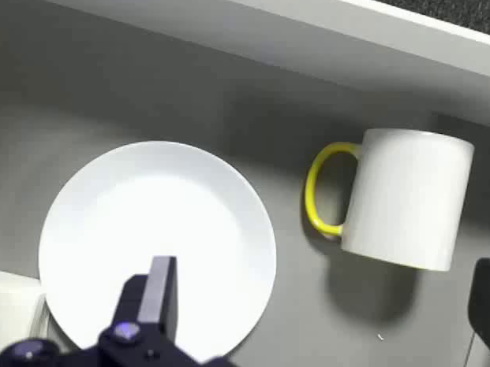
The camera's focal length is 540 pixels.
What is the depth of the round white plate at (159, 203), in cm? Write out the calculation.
True size: about 19.1 cm
Edge pixels: (40, 235), (276, 261)
Apparent size = sqrt((276 - 40)^2 + (261 - 235)^2) = 237 px
Depth = focal length * true size / apparent size = 540 * 19.1 / 237 = 43.5 cm
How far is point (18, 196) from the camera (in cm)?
44.1
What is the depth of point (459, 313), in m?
0.475
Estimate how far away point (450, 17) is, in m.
1.185
